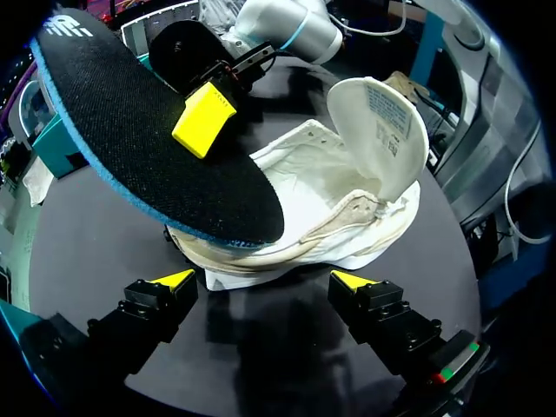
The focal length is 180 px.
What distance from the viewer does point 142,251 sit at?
179 millimetres

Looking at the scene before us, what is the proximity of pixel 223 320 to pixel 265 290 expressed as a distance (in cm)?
5.3

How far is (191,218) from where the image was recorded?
0.07 meters

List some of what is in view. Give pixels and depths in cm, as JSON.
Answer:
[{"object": "insole", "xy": [148, 130], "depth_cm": 5.8}]

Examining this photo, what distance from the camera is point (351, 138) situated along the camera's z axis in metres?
0.13

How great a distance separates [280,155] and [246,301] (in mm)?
140

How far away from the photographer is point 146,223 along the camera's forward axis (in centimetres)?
19.8

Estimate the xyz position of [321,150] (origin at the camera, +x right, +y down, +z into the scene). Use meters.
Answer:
(0.043, -0.049, 0.149)

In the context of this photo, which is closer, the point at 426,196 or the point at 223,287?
the point at 223,287

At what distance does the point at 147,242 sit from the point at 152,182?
179mm

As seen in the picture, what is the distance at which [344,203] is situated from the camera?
96 millimetres

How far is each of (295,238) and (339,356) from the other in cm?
14.8

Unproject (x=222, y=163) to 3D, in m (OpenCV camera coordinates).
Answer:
(-0.027, -0.025, 0.099)

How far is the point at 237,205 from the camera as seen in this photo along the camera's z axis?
0.10m

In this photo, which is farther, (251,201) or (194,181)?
(251,201)

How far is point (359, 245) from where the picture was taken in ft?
0.48

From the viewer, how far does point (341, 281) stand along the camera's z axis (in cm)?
9.4

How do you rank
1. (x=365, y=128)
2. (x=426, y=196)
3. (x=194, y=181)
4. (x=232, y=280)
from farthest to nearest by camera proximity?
(x=426, y=196) > (x=232, y=280) > (x=365, y=128) > (x=194, y=181)
